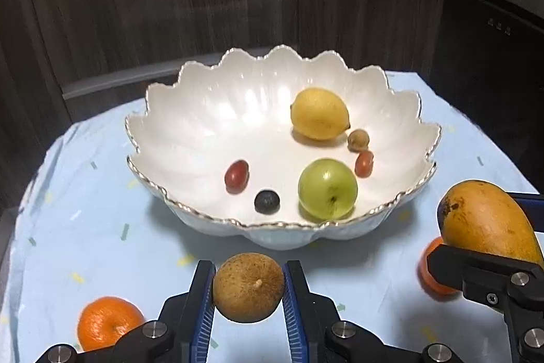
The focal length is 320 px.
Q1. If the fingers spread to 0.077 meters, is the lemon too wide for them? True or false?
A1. false

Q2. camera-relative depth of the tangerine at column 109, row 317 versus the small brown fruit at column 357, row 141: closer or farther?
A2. closer

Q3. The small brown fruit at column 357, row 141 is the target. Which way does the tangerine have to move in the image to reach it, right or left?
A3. right

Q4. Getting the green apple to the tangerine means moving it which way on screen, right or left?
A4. left

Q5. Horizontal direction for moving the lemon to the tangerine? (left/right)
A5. left

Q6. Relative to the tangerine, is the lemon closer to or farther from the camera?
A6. farther

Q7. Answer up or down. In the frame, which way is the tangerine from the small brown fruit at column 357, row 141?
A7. down

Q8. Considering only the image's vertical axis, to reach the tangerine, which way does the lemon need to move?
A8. down

